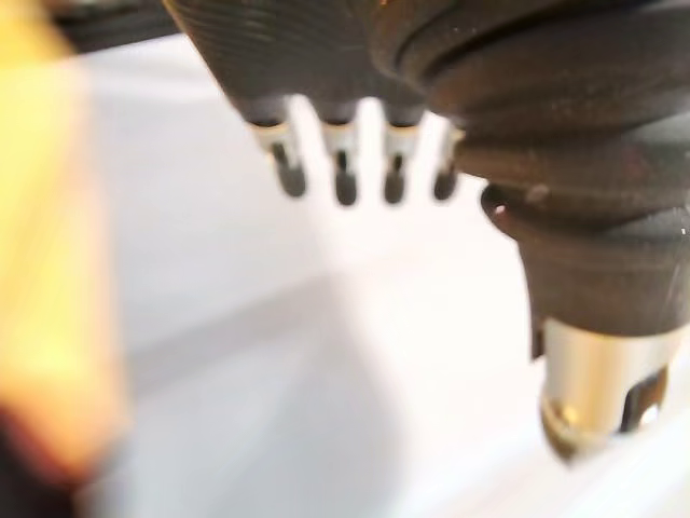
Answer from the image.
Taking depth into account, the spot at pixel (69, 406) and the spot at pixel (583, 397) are 24.9 centimetres apart.
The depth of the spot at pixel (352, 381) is 48.7 centimetres.
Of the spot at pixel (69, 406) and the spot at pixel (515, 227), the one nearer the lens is the spot at pixel (515, 227).
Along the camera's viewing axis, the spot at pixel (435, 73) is 7.0 centimetres out.
